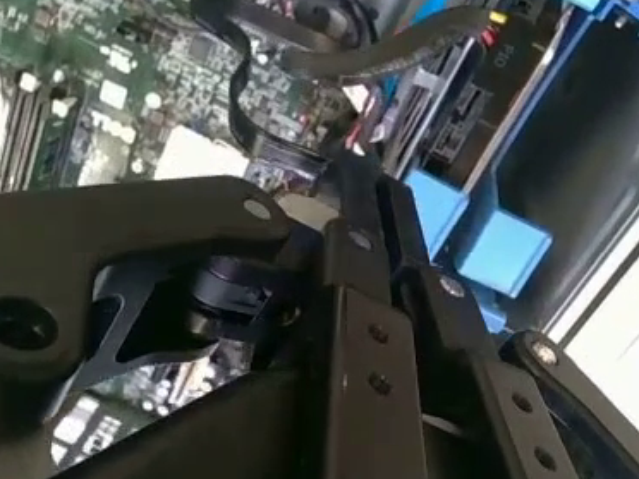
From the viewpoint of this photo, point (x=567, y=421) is 10.7 cm away.
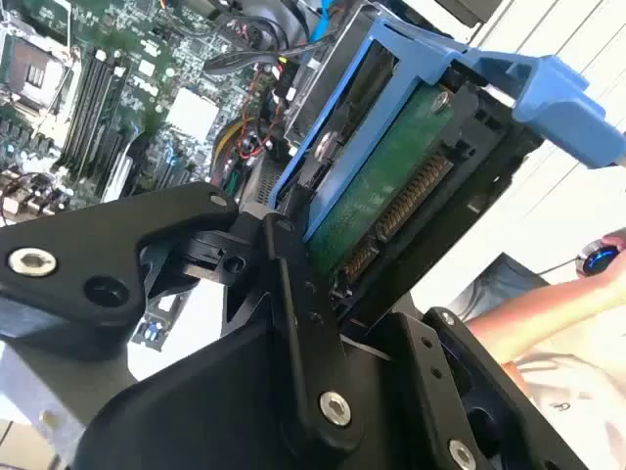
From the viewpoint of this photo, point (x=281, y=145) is 39.6 cm away.
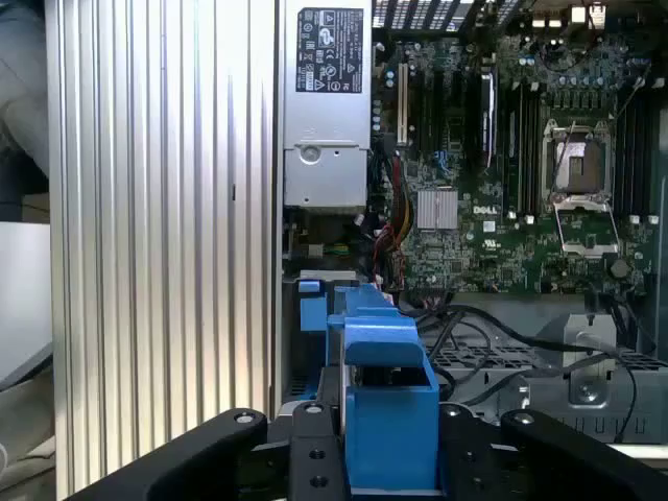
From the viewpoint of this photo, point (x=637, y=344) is 46.1 cm away.
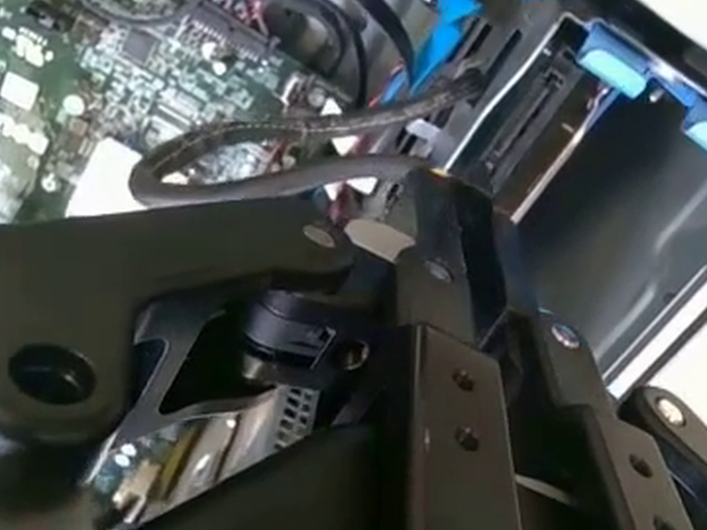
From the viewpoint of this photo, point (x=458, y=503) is 7.4 cm away.
